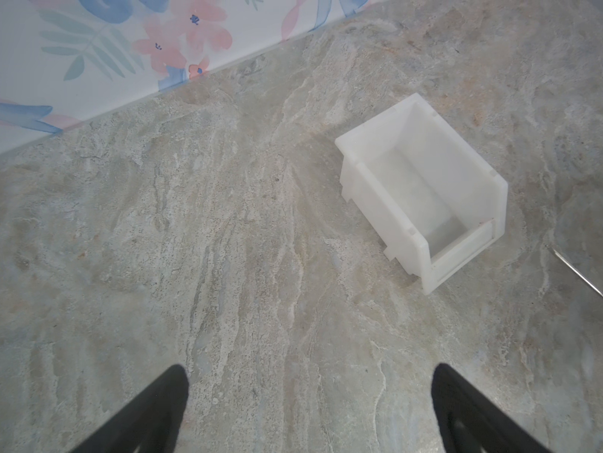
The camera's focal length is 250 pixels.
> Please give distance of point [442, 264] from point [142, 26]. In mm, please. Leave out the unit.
468
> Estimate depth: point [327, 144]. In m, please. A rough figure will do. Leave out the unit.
0.36
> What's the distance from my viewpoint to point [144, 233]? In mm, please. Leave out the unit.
329
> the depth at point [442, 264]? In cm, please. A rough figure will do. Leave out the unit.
26
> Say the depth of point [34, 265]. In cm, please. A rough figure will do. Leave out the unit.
32
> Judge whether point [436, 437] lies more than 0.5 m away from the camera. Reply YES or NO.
NO.
